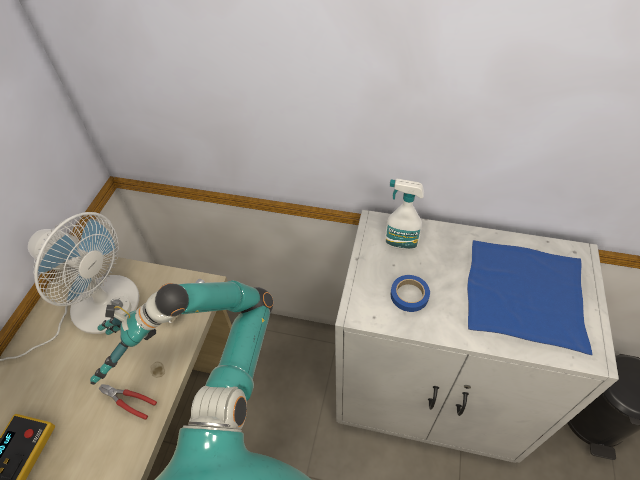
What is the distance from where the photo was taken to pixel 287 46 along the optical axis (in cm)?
123.2

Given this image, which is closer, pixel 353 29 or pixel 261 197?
pixel 353 29

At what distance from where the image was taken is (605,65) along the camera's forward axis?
3.568ft

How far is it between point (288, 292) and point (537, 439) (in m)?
1.15

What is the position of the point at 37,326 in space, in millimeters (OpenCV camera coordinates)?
(-872, 267, 1469)

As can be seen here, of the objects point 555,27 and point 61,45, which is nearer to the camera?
point 555,27

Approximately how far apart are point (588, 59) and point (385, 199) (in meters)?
0.70

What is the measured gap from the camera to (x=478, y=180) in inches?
56.50

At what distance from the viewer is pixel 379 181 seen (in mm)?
1531

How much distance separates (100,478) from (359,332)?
0.76m

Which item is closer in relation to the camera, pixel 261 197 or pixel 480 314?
pixel 480 314

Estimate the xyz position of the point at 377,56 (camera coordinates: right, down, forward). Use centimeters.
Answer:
(14.5, -46.2, 119.7)

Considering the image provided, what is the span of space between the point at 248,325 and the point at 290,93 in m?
0.65

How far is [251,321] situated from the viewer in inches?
48.12

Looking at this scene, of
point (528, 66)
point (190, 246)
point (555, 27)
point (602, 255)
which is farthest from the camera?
point (190, 246)

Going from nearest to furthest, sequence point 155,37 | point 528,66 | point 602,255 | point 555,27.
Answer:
1. point 555,27
2. point 528,66
3. point 155,37
4. point 602,255

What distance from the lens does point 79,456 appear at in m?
1.23

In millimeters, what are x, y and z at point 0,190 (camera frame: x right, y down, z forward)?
(-905, -140, 1348)

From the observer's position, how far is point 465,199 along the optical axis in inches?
59.34

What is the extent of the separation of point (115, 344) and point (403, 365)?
0.87 m

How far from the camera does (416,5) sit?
1.08m

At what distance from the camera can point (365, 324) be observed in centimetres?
135.0

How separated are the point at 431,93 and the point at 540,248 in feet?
2.06
